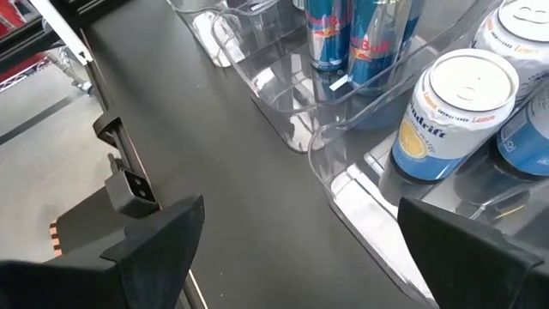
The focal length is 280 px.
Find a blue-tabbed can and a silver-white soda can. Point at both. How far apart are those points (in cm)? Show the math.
Blue-tabbed can: at (380, 15), depth ~ 24.7 cm
Silver-white soda can: at (511, 35), depth ~ 20.7 cm
Offset across the image ~ 9.0 cm
Depth offset = 24.7 - 20.7 = 4.0 cm
Distance = sqrt(offset across the image**2 + depth offset**2) = sqrt(9.0**2 + 4.0**2) = 9.8 cm
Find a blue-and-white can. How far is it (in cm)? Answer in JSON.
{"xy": [523, 136], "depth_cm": 24.7}
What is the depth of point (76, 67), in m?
1.536
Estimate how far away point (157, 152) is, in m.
0.378
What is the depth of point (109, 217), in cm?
129.3
